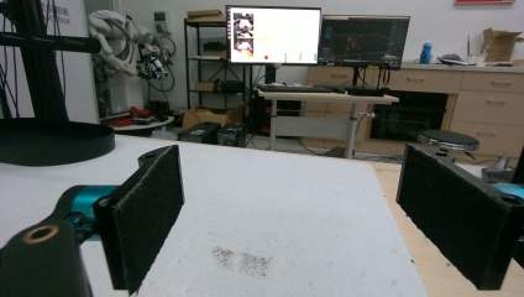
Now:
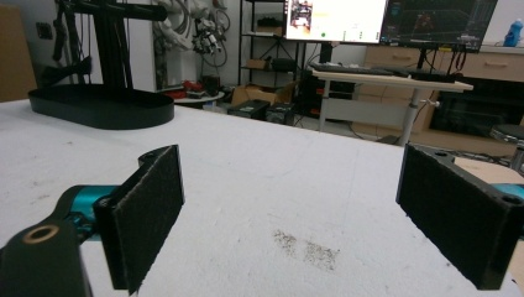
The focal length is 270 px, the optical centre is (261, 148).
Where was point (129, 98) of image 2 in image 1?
[63, 131]
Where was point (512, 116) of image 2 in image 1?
[435, 122]
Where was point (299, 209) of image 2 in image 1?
[238, 225]
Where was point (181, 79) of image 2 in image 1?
[126, 106]
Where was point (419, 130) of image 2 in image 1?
[362, 140]
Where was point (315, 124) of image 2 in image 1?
[267, 142]
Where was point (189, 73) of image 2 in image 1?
[135, 99]
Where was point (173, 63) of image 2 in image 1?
[117, 90]
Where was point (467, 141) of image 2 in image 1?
[402, 147]
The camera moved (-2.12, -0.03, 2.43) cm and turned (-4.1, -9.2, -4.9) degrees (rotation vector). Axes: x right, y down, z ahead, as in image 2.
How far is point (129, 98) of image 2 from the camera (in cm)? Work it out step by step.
Match in image 1: (63, 131)
Lens distortion: small
Without the rotation = (63, 131) rotated by (4.1, 9.2, 4.9) degrees = (124, 100)
Shift in x = 124 - 129 = -5 px, too small to triangulate
Depth: about 58.3 cm
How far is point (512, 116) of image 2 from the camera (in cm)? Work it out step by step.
Match in image 1: (435, 122)
Lens distortion: small
Without the rotation = (435, 122) rotated by (4.1, 9.2, 4.9) degrees = (509, 117)
Shift in x = 509 - 512 = -3 px, too small to triangulate
Depth: about 210.6 cm
